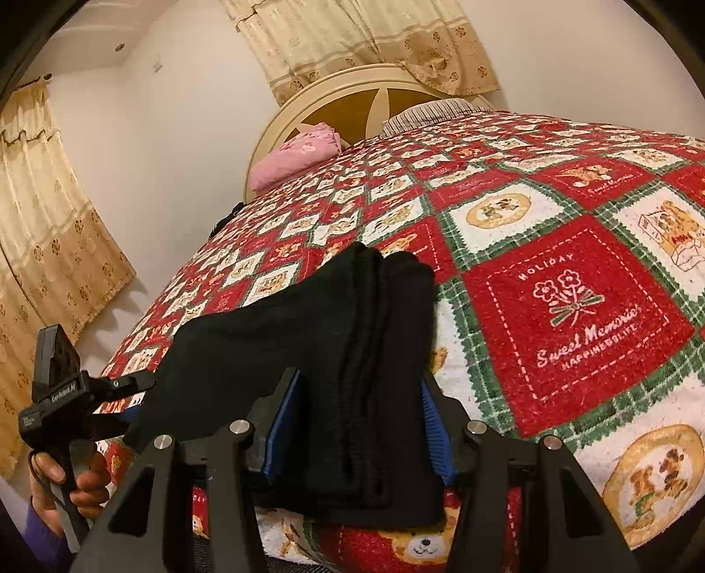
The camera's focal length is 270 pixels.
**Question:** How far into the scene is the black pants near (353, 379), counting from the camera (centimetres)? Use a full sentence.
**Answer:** The z-distance from the camera to the black pants near (353, 379) is 9.9 centimetres.

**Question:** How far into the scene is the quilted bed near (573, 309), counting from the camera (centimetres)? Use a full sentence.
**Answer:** The z-distance from the camera to the quilted bed near (573, 309) is 9.0 centimetres.

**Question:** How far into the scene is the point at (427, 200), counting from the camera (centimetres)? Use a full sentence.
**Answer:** The z-distance from the camera to the point at (427, 200) is 26.8 centimetres.

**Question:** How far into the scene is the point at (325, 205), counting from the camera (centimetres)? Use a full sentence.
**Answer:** The z-distance from the camera to the point at (325, 205) is 53.2 centimetres.

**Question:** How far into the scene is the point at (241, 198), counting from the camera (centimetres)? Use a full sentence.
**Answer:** The z-distance from the camera to the point at (241, 198) is 191.0 centimetres.

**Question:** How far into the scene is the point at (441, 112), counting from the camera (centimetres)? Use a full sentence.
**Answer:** The z-distance from the camera to the point at (441, 112) is 115.5 centimetres.

